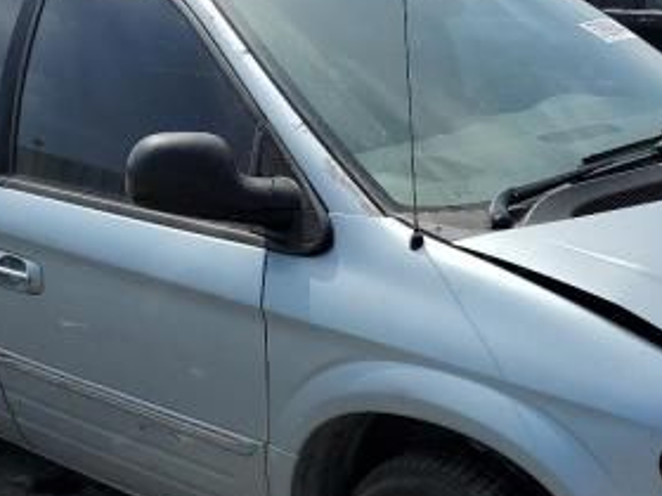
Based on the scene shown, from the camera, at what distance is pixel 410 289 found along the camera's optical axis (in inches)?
100

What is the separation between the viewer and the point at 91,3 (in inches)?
135

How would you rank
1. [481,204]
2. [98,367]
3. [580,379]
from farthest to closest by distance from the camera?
1. [98,367]
2. [481,204]
3. [580,379]

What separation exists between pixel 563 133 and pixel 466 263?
29.7 inches

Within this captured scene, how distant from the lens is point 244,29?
3032 mm

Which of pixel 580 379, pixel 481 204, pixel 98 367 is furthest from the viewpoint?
pixel 98 367

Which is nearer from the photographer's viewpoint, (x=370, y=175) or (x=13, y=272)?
(x=370, y=175)

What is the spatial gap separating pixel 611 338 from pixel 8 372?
1991mm

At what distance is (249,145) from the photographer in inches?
115

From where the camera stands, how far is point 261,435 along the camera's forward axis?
2.88 meters

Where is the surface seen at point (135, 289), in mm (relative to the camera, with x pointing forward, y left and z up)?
(3098, 479, -103)

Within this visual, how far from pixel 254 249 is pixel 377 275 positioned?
371 mm

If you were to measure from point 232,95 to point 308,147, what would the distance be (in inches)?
11.2

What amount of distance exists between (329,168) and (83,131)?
35.2 inches

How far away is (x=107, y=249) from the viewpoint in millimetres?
3165

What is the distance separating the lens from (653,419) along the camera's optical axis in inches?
85.4

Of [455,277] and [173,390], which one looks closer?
[455,277]

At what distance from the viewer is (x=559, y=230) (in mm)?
2554

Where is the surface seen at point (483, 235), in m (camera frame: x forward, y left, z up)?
(2.56, -0.32, 0.03)

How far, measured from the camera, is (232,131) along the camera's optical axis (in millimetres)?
2973

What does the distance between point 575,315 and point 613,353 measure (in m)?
0.11

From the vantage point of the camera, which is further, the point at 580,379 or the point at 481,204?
the point at 481,204

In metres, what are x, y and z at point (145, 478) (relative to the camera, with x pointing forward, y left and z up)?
(3.34, 0.50, -0.62)
